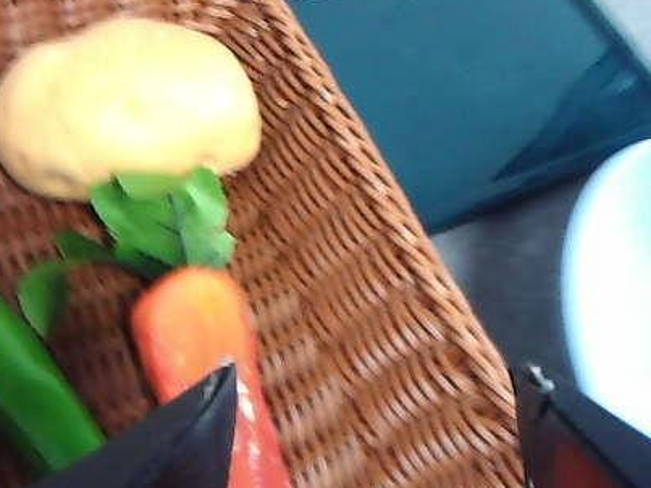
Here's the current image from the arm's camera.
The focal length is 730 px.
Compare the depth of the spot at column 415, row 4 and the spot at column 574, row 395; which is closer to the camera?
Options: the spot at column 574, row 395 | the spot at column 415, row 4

the spot at column 574, row 395

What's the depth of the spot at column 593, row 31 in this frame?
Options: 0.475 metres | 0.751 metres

0.475 metres

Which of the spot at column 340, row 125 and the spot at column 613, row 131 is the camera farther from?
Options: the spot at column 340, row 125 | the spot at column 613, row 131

the spot at column 613, row 131

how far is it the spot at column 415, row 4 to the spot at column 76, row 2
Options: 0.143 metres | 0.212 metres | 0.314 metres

0.212 metres

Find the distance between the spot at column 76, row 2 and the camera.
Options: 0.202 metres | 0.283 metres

0.283 metres

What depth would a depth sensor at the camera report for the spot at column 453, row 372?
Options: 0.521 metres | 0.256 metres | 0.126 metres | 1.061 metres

0.256 metres

